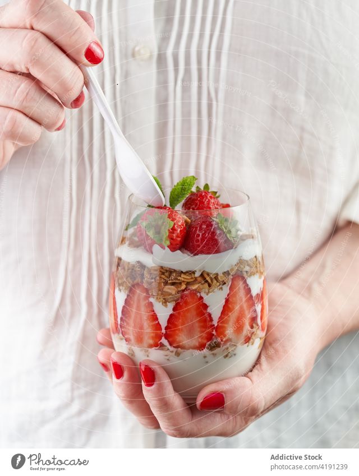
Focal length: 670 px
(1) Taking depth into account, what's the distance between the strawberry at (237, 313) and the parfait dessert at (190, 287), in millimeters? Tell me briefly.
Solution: 33 mm
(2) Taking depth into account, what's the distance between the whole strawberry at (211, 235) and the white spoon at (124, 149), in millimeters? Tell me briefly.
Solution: 78 mm
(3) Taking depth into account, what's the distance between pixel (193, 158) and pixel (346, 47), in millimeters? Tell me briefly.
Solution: 131 mm
